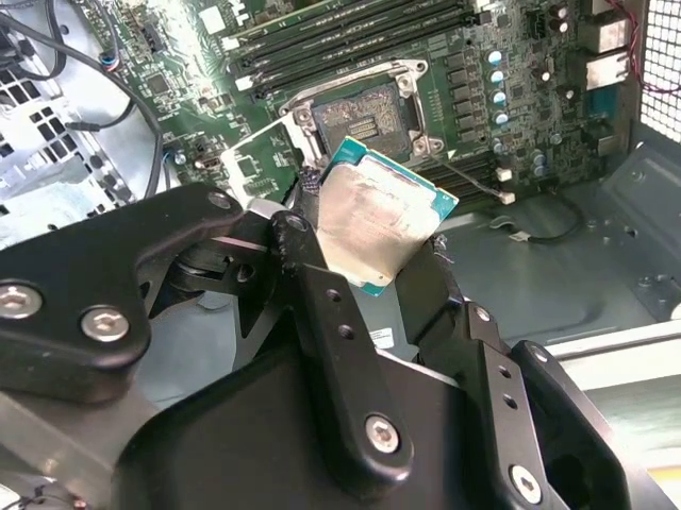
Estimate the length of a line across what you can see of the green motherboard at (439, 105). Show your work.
Actual span ~ 31.1 cm
Edges: (149, 105), (615, 105)
Span in pixels = 615 - 149 = 466 px
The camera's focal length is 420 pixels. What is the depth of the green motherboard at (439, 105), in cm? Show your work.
Depth = focal length * actual span / span in pixels = 420 * 31.1 / 466 = 28.0 cm
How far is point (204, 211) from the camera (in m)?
0.096
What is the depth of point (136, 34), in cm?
26.3
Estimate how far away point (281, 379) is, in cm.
7.1
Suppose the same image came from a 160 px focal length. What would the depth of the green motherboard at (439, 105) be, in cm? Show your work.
Depth = focal length * actual span / span in pixels = 160 * 31.1 / 466 = 10.7 cm
